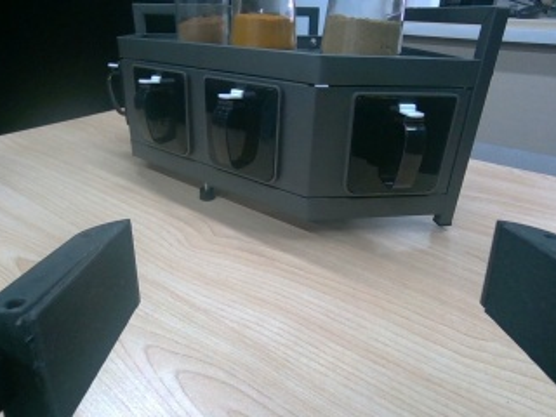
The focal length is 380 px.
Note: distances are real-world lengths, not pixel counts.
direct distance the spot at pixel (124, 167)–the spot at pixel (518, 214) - 17.4 in
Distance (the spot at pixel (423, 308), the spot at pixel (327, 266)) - 2.9 in
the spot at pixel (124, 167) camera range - 18.4 in
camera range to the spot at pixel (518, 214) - 14.6 in
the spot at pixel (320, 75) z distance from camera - 10.1 in
